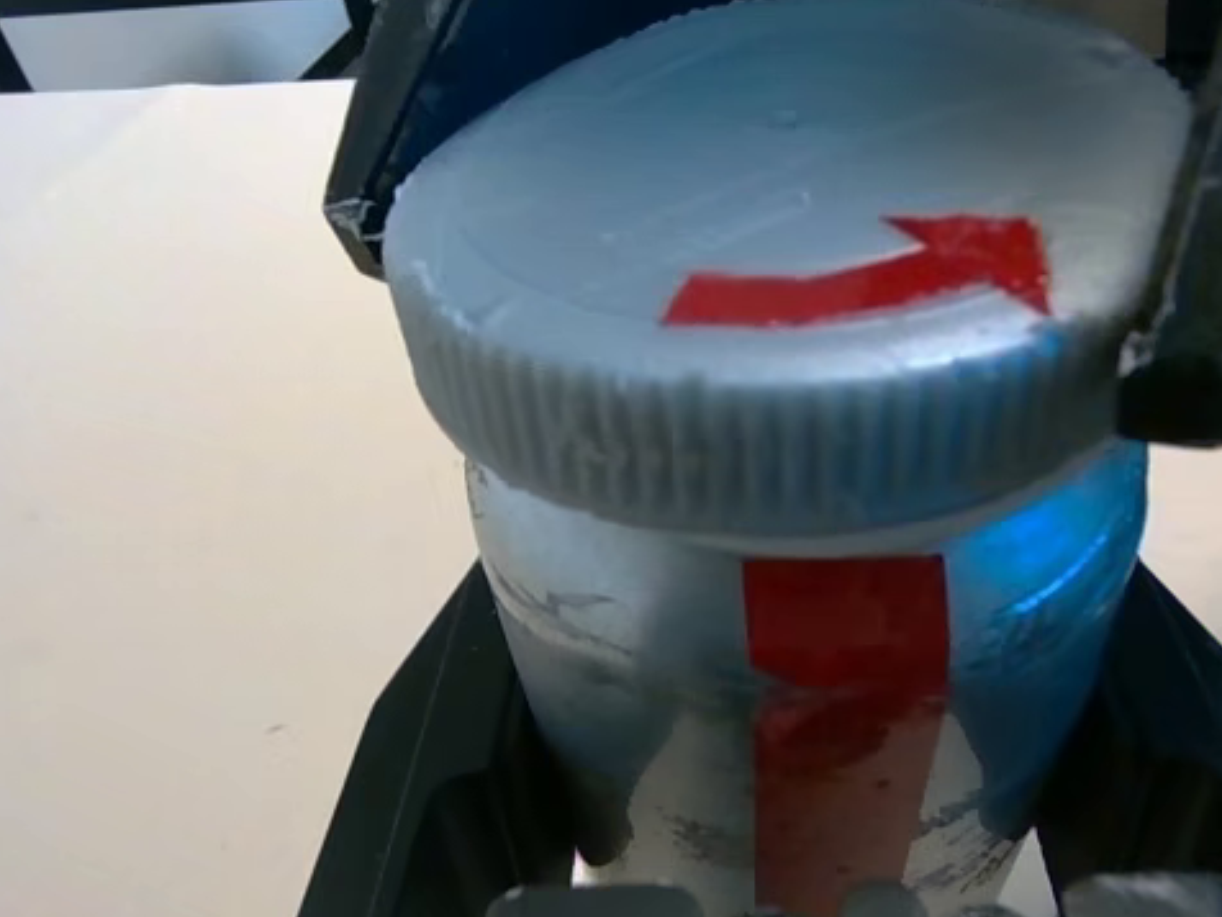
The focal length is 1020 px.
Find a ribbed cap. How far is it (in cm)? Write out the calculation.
Pixel: (791, 268)
Edge pixels: (386, 262), (1148, 262)
Apparent size = 1148 − 386 = 762 px
Real size ≈ 4.8 cm
Depth = focal length × real size / apparent size = 1020 × 4.8 / 762 = 6.4 cm
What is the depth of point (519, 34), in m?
0.088
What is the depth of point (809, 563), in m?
0.064
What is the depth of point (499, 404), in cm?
6.2
